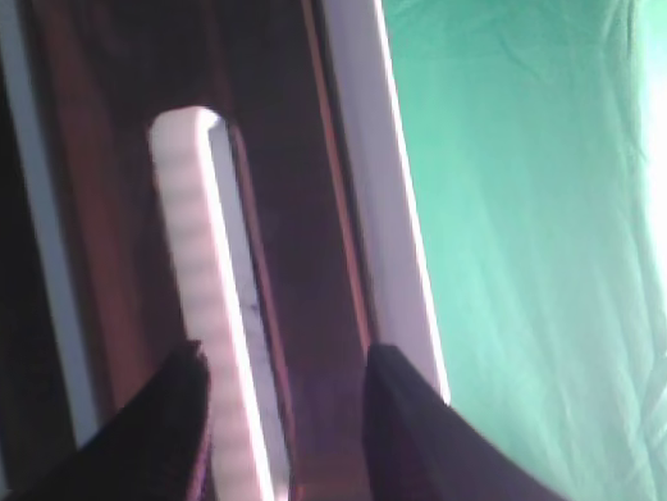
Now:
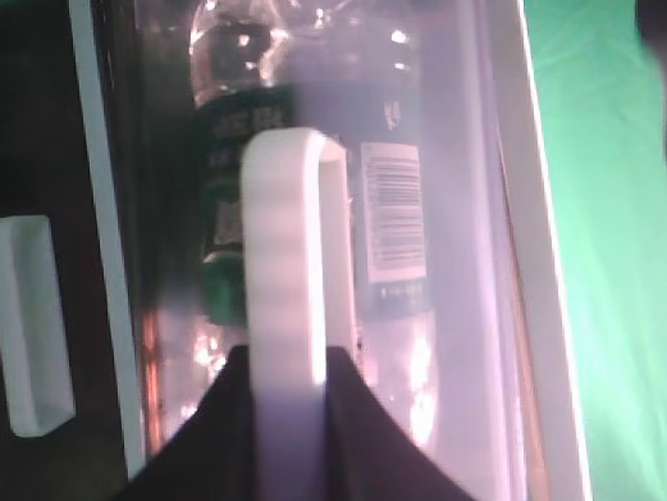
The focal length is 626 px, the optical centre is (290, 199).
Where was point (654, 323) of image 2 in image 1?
[553, 292]
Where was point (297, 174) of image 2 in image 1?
moved
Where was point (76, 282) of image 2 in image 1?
out of view
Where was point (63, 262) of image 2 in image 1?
out of view
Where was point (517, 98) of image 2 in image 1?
[355, 10]
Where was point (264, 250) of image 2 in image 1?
moved
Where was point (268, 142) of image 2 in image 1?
moved
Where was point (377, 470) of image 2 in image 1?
on the gripper
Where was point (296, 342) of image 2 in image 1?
moved
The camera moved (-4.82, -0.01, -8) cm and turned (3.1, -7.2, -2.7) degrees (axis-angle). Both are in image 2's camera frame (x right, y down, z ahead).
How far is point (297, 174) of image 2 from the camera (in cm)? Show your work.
Match in image 1: it moved, so can't triangulate
Depth ≈ 9.9 cm
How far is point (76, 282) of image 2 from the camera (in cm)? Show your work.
Match in image 1: out of view, so can't triangulate
Depth ≈ 31.8 cm
